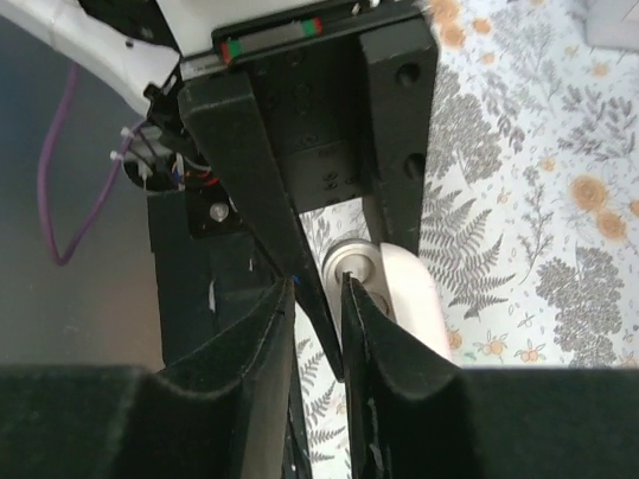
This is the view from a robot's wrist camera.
The spot at (319, 294) is how far from the camera? Answer in cm. -> 17.0
How far off is the spot at (607, 257) from whoever took this picture? Answer in cm. -> 48.1
Is the spot at (58, 5) farther from the camera than the spot at (532, 402), or is it the other way around? -> spot at (58, 5)
How far is the spot at (599, 315) located from the spot at (319, 294)? Answer in cm. -> 41.4
Estimate the camera's range to the spot at (296, 152). Answer in cm. -> 17.4
